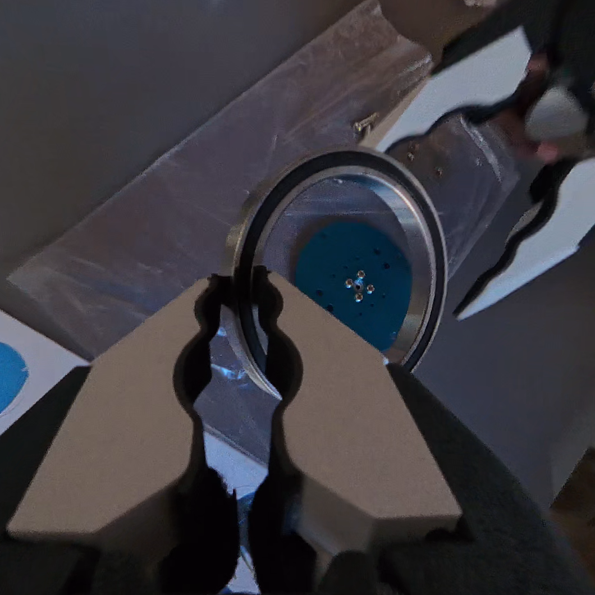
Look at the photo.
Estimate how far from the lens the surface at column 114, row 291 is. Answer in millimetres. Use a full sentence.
The distance between the lens and the surface at column 114, row 291 is 219 millimetres.
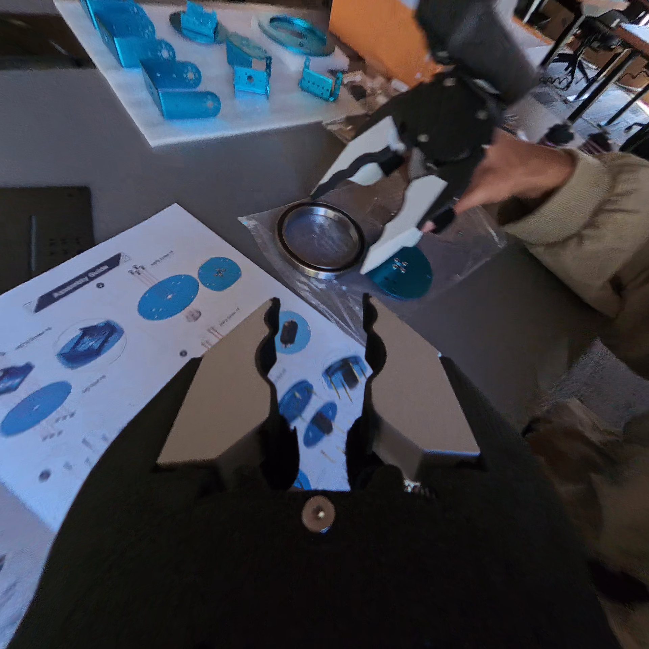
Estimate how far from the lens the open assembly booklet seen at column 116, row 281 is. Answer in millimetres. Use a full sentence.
The distance between the lens and the open assembly booklet seen at column 116, row 281 is 215 millimetres.
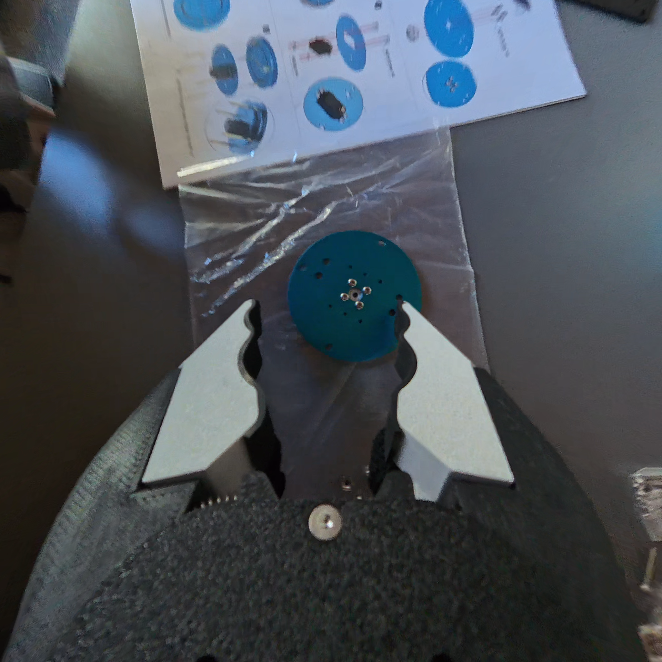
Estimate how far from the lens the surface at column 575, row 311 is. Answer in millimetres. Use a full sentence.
The distance between the lens and the surface at column 575, row 311 is 169 millimetres.
